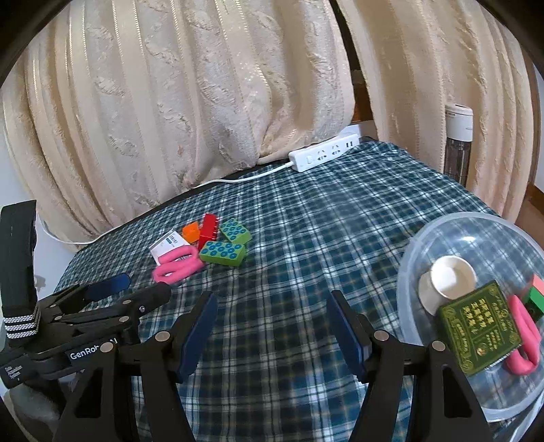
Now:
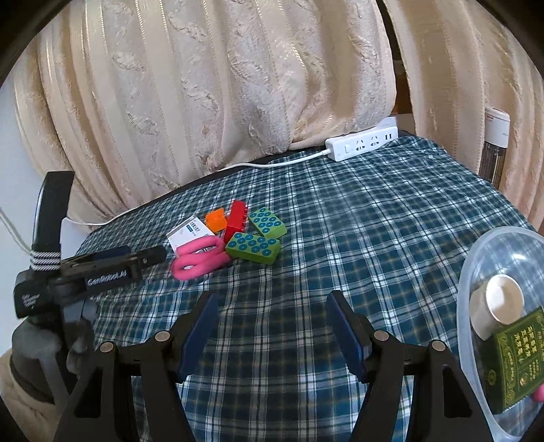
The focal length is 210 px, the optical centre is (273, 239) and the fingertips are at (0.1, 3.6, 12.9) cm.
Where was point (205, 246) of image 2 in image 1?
[183, 255]
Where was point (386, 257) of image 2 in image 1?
[337, 252]
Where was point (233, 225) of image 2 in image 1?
[205, 235]
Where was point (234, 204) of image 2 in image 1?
[206, 217]
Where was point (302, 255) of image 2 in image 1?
[264, 256]
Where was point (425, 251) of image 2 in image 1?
[374, 244]
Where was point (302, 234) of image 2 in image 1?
[264, 239]
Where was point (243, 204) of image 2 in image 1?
[214, 217]
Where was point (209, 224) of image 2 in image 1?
[185, 236]
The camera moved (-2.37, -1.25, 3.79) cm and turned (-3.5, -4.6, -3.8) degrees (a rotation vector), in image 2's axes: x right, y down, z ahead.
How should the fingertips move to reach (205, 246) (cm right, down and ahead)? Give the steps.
In image 1: (183, 255)
Lens distortion: small
Without the rotation = (183, 255) rotated by (3.5, 4.6, 3.8) degrees = (202, 237)
Shift in y = 237 − 246 = -9 px, too small to triangulate
Estimated depth ≈ 26.5 cm
Right of the camera ≈ -8.9 cm
Down from the camera ≈ 1.0 cm
Offset = (right, down, depth) − fingertips = (-8.9, 1.0, 26.5) − (0.1, 3.6, 12.9) = (-9.0, -2.6, 13.6) cm
Between the fingers? no
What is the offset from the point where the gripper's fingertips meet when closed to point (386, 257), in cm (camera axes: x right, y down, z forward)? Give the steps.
In image 1: (337, 252)
Lens distortion: too large to triangulate
Estimated depth ≈ 19.3 cm
Right of the camera ≈ 11.6 cm
Down from the camera ≈ 1.9 cm
Offset = (right, down, depth) − fingertips = (11.6, 1.9, 19.3) − (0.1, 3.6, 12.9) = (11.5, -1.7, 6.4) cm
Between the fingers? no
